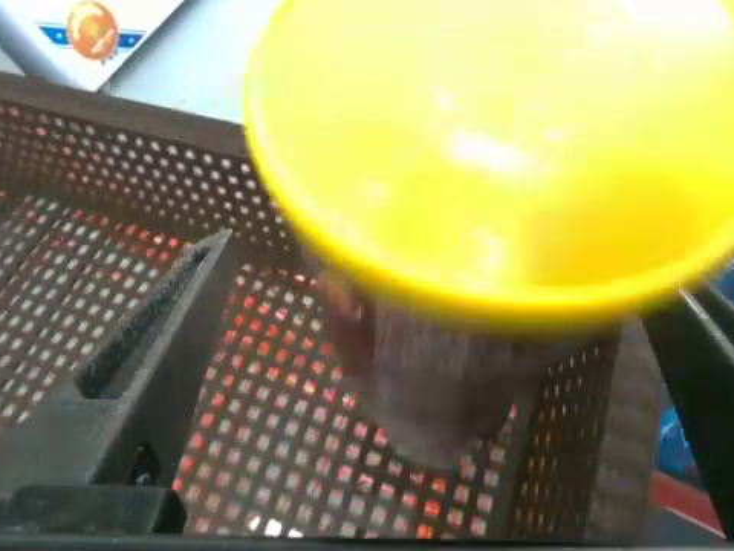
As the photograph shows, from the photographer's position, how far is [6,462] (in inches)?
2.82

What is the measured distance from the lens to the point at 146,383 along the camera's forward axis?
0.086 meters

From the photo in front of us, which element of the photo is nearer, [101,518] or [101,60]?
[101,518]

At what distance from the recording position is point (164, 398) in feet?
0.302

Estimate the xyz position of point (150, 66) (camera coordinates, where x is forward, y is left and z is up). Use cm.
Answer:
(135.9, 56.7, 54.8)

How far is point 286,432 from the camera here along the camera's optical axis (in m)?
0.257

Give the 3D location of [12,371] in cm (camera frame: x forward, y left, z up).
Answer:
(28.9, 19.7, -5.4)

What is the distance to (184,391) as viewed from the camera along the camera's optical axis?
10.1 cm

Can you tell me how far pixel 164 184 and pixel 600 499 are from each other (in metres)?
0.258

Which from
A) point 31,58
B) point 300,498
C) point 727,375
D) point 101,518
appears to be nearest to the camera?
point 101,518

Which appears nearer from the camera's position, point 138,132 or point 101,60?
point 138,132

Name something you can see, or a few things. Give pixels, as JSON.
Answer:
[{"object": "yellow lid", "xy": [514, 138]}]

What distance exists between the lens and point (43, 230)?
33.1 centimetres

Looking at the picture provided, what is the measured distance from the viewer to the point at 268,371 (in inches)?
10.80

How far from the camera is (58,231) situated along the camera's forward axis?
330mm

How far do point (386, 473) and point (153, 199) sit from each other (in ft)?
0.664

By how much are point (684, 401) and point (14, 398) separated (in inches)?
12.43

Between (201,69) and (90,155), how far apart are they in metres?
1.178
